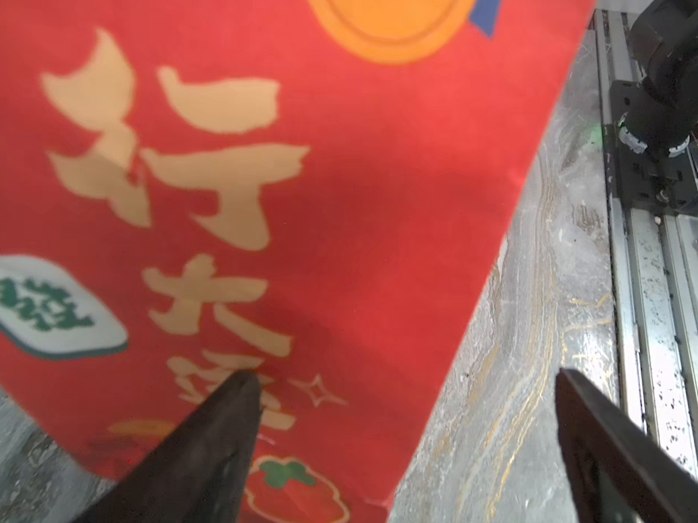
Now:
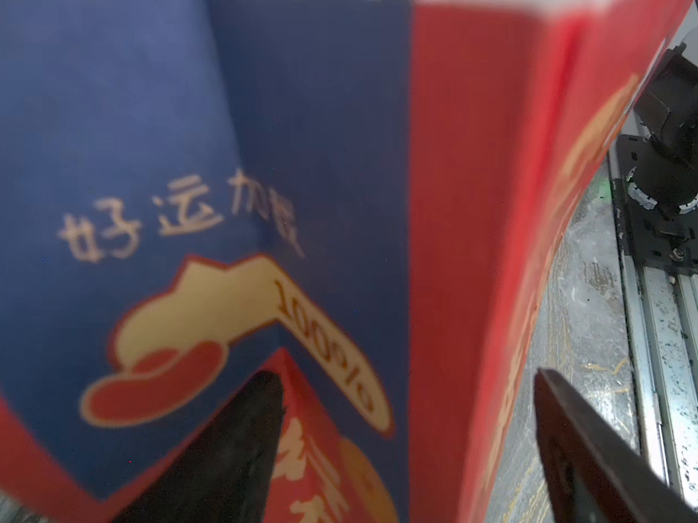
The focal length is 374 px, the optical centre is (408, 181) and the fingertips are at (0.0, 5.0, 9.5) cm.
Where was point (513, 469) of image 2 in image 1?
[497, 393]
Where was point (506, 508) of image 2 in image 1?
[490, 426]
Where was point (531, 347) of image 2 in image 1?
[517, 284]
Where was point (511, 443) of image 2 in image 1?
[496, 371]
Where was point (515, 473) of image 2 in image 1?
[499, 396]
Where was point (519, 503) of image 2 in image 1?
[502, 422]
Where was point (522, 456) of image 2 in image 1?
[506, 381]
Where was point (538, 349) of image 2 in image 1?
[525, 287]
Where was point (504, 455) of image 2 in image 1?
[488, 380]
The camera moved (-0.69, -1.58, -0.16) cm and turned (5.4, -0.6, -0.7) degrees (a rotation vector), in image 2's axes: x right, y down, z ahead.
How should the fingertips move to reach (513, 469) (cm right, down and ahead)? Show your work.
In image 1: (497, 393)
Lens distortion: small, but non-square pixels can throw off triangulation
Depth by eye ≈ 25.8 cm
Right of the camera ≈ 7.3 cm
Down from the camera ≈ 18.7 cm
From the fingertips = (right, down, depth) - fingertips = (7.3, 18.7, 25.8) - (0.0, 5.0, 9.5) = (7.3, 13.7, 16.3) cm
Between the fingers? no
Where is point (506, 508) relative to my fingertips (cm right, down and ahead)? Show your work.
In image 1: (490, 426)
Lens distortion: small, but non-square pixels can throw off triangulation
Depth by eye ≈ 24.4 cm
Right of the camera ≈ 6.5 cm
Down from the camera ≈ 20.1 cm
From the fingertips = (right, down, depth) - fingertips = (6.5, 20.1, 24.4) - (0.0, 5.0, 9.5) = (6.5, 15.1, 14.9) cm
Between the fingers? no
